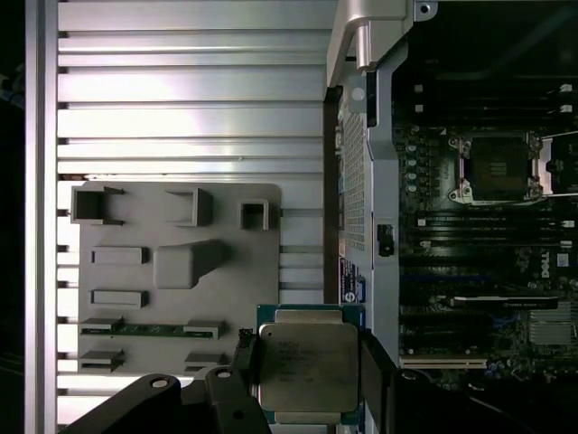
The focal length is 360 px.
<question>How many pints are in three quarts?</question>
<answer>There are six pints in three quarts.</answer>
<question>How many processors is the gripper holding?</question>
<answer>Just one.</answer>
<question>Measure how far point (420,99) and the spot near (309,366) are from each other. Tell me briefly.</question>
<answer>Around 31.1cm.</answer>
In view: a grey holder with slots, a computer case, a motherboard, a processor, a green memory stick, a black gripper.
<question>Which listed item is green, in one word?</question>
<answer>Memory</answer>
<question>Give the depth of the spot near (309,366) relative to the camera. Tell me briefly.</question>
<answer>Its depth is about 15.1cm.</answer>
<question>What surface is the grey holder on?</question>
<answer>It is on a ribbed metal surface.</answer>
